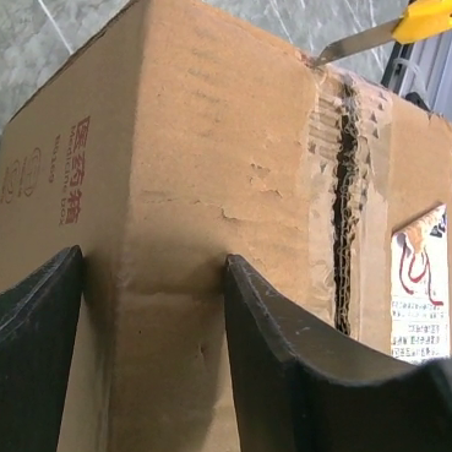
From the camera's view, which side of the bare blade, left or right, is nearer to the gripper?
left
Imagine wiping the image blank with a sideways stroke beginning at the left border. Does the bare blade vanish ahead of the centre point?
no
